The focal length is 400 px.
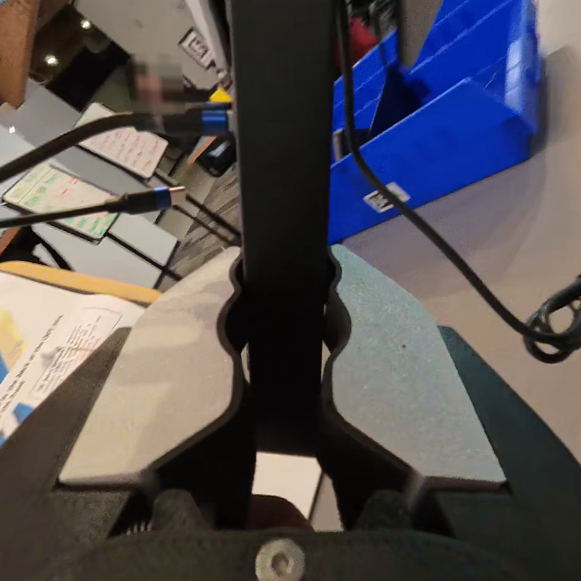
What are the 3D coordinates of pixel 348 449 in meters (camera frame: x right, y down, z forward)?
(0.010, 0.027, 0.069)

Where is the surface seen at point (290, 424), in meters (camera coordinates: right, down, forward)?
(0.000, 0.041, 0.123)

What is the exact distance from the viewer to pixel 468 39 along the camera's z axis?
45.2 centimetres

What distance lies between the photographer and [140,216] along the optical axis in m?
4.854

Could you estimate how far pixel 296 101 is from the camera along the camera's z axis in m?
0.083

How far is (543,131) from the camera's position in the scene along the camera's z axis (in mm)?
357

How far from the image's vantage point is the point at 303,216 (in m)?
0.095

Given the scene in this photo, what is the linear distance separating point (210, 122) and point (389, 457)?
0.260 ft

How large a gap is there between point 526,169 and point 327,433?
362mm

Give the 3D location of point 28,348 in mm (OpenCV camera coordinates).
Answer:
(-226, 50, 343)

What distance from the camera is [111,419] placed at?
0.071 m

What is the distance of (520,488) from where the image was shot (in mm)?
62

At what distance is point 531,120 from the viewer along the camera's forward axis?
1.058 feet

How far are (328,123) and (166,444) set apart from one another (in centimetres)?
7.0

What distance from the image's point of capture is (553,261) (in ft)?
0.939

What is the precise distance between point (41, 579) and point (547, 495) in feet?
0.227
